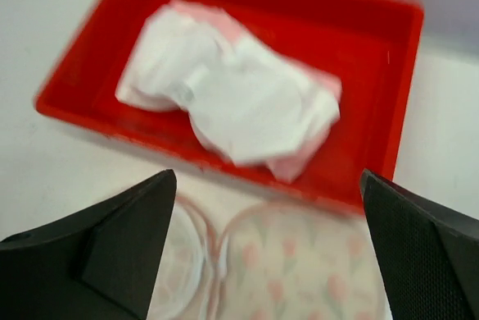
Turning the picture 90 degrees clockwise into portrait, which half would hold the red tray at (393,74), the bottom or top?
bottom

Would cropping away the right half of the photo leave the part of the red tray at (393,74) in it?
no

